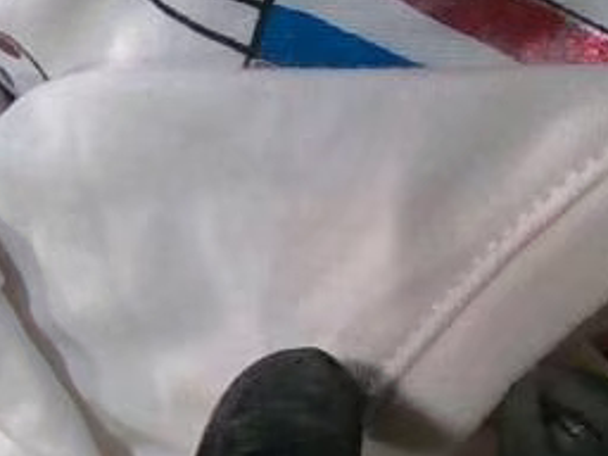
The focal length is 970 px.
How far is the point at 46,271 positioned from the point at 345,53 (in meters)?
0.064

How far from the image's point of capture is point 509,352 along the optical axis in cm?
9.7

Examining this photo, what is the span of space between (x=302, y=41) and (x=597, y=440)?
5.8 centimetres

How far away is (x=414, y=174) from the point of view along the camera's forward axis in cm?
10.2

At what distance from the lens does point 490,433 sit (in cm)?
10.2

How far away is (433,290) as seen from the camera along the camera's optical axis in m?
0.101

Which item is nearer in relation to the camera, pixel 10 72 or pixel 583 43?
pixel 583 43

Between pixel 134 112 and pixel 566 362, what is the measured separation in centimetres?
6.2

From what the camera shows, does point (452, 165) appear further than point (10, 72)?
No

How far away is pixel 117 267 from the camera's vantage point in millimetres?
135

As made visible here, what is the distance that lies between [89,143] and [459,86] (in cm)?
5.4

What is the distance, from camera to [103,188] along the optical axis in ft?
0.433

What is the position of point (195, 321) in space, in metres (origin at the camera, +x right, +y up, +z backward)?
(-0.014, -0.012, -0.125)

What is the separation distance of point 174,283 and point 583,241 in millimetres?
56

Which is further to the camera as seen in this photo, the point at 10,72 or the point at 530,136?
the point at 10,72

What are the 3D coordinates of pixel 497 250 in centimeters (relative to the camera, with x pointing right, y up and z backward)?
(2.0, -0.2, -9.7)

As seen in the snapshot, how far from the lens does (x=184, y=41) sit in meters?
0.122

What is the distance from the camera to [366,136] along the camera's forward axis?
105 mm

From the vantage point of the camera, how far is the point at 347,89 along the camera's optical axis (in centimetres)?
10.7

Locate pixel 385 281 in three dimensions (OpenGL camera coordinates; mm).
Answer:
(9, -6, -104)

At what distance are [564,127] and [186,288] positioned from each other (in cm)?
5.4
